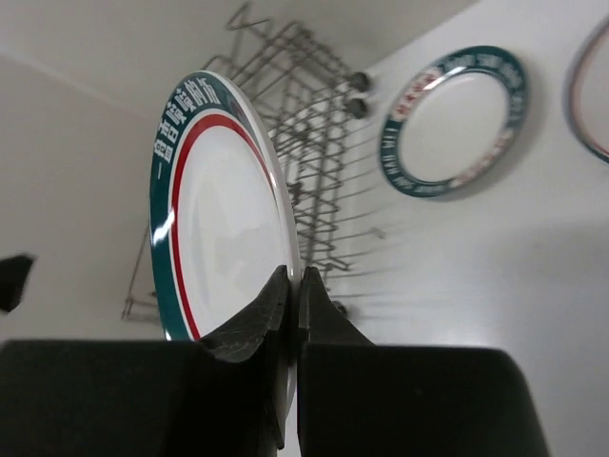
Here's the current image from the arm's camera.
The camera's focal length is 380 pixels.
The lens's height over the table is 37 cm.
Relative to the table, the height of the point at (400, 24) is 4 cm.
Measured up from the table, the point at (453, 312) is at 0 cm.
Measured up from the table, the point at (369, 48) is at 3 cm.
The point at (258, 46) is 16 cm above the table.
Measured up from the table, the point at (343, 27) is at 9 cm.
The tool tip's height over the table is 28 cm.
